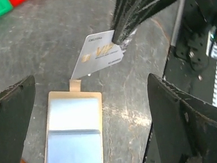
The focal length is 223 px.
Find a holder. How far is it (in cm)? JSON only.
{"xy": [74, 135], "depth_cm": 40.4}
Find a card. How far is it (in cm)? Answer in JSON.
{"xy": [98, 57], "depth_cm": 22.9}
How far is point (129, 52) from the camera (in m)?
0.49
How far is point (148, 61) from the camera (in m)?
0.49
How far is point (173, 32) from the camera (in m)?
0.53
